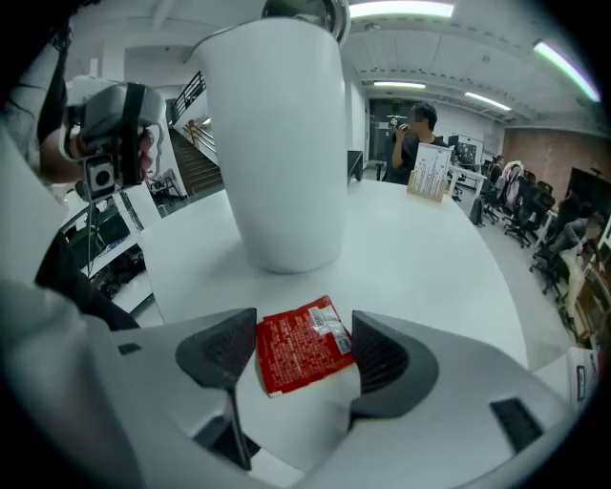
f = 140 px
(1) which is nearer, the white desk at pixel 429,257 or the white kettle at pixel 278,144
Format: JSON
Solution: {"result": "white kettle"}
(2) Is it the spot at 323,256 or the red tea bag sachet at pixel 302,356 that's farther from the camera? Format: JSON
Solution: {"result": "spot at 323,256"}
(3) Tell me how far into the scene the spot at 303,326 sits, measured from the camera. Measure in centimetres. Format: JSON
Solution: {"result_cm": 10.8}
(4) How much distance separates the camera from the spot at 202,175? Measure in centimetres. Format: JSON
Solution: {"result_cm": 320.0}
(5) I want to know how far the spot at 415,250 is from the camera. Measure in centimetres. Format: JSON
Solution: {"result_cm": 17.0}
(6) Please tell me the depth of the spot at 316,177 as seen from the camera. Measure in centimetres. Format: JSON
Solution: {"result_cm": 11.2}
